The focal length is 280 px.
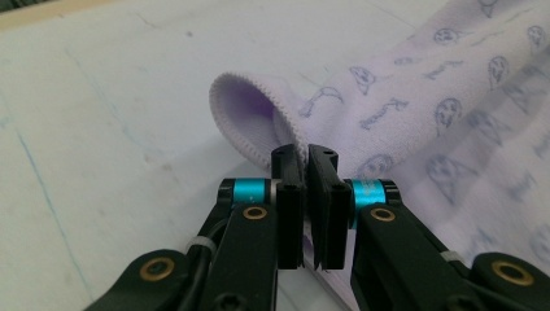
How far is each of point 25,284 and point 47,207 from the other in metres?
0.039

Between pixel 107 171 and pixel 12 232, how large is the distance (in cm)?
5.1

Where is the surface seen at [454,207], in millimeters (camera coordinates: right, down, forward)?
(105, 31, 163)

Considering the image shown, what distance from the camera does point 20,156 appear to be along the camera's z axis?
16.9cm

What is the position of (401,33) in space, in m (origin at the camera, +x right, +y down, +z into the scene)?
(0.124, -0.121, 0.276)

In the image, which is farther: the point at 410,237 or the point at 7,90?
the point at 7,90

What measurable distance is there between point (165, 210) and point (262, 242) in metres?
0.110

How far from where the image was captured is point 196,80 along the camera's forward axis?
0.217 metres

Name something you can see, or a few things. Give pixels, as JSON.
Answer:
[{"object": "hem", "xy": [249, 132]}]

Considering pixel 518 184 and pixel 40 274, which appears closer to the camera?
pixel 40 274

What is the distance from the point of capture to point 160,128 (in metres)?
0.187

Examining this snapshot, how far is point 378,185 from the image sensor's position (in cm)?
8.4

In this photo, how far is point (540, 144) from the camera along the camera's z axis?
191mm

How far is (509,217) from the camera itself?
162 mm

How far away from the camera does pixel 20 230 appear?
143 mm

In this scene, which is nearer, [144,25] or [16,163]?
[16,163]

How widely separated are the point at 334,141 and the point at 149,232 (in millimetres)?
108

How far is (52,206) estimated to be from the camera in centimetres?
15.1
